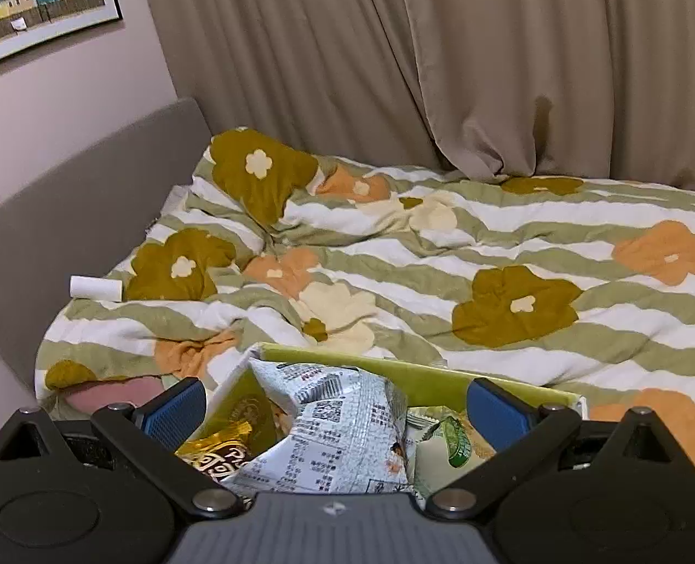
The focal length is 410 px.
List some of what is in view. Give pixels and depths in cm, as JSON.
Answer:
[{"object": "silver bag", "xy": [327, 430], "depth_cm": 17.9}]

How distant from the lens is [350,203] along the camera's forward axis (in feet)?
3.385

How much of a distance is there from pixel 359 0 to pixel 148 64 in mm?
810

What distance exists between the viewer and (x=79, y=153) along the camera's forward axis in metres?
0.954

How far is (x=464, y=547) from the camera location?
0.150 feet

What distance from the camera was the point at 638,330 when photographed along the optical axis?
572 mm

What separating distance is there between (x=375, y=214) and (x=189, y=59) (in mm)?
978

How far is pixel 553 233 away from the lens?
0.846 m

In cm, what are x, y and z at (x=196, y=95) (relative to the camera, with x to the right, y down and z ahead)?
(-57.4, -72.1, 137.2)

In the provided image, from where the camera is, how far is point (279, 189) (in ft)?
3.423

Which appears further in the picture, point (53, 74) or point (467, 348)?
point (53, 74)

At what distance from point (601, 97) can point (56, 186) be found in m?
1.559

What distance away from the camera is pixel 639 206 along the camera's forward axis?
0.808 metres

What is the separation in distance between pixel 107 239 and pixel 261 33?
838mm

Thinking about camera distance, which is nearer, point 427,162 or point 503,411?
point 503,411

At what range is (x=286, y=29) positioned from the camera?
1137mm

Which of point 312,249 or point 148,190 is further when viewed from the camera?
point 148,190

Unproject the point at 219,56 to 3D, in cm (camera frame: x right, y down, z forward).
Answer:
(-45.2, -81.3, 125.0)
